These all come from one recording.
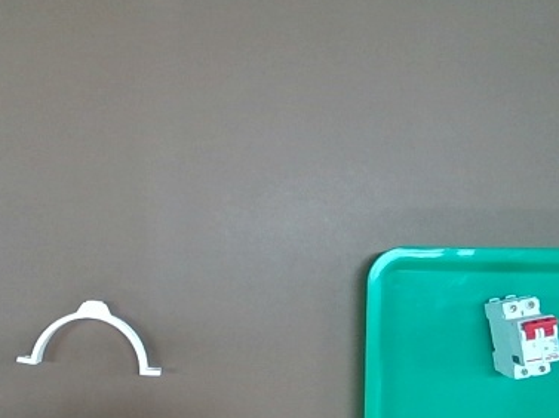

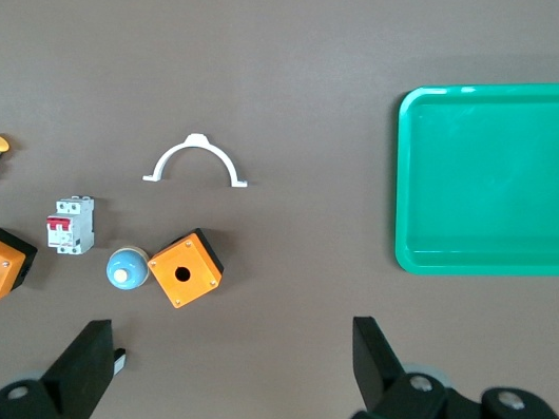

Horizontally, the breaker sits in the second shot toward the left.
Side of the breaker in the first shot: right.
